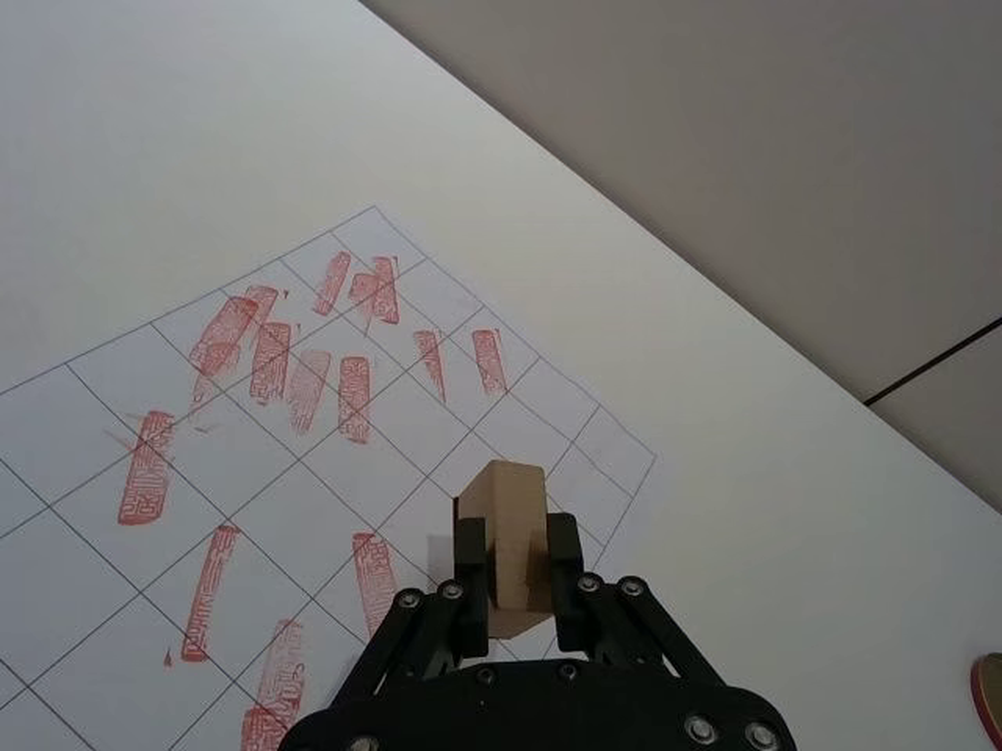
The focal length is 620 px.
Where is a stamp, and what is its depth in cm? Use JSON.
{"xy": [224, 538], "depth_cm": 20.9}
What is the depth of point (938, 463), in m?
0.454
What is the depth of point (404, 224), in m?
0.330
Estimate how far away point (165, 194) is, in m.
0.273
